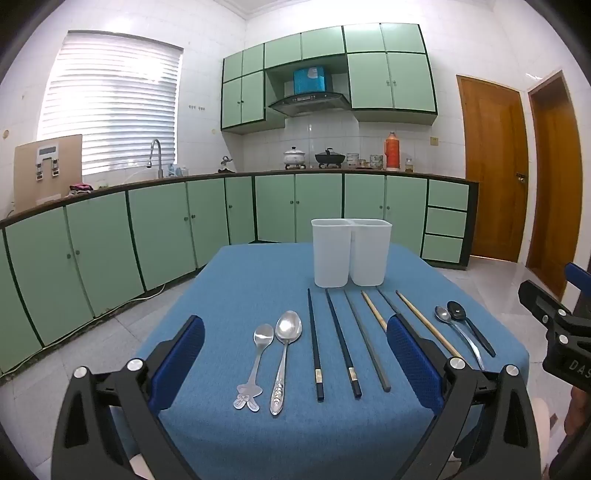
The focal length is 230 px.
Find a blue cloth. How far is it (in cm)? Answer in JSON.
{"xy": [343, 437], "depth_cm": 14.9}
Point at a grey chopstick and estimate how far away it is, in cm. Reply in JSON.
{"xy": [374, 355], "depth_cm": 24.5}
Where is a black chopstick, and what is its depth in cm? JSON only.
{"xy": [313, 325], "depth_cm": 31.0}
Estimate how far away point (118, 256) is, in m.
1.069
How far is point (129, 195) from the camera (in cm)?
108.5
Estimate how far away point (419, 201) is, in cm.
160.6
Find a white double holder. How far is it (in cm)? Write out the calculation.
Position in the image: (347, 245)
Edge pixels: (313, 253), (388, 252)
Size in the image = sqrt((388 - 313)**2 + (253 - 252)**2) = 75 px
Actual size ~ 14.2 cm
Distance = focal length * actual size / size in the image = 230 * 14.2 / 75 = 43.5 cm
